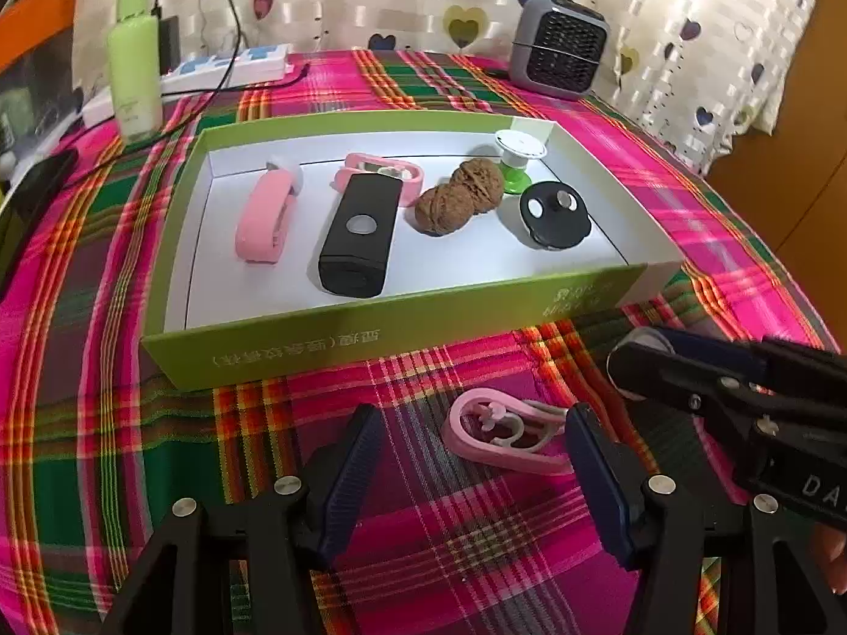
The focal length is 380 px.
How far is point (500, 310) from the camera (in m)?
0.143
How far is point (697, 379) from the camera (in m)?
0.111
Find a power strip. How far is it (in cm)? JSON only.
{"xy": [253, 69], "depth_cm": 27.1}
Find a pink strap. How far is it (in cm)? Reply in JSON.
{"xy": [263, 215], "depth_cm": 14.0}
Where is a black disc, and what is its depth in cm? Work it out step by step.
Location: (556, 215)
Edges: (540, 181), (570, 248)
Apparent span = √((570 - 540)² + (248 - 181)²) = 73 px
Actual span ≈ 4.1 cm
Depth = focal length · actual span / apparent span = 380 · 4.1 / 73 = 21.3 cm
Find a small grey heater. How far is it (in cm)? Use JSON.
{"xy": [559, 44], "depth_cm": 35.2}
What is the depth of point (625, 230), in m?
0.212
